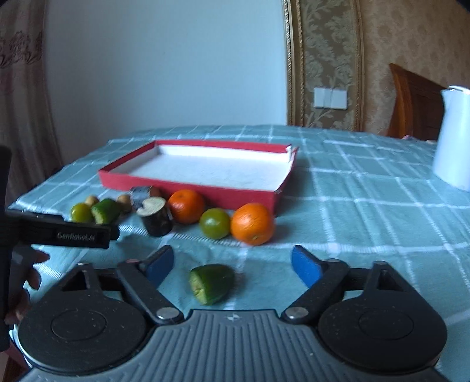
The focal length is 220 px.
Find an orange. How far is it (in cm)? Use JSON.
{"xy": [252, 226], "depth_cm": 20.5}
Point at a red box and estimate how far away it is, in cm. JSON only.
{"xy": [232, 174], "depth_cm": 37.9}
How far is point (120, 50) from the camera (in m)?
0.771
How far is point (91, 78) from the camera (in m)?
0.812
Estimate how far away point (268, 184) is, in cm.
33.9
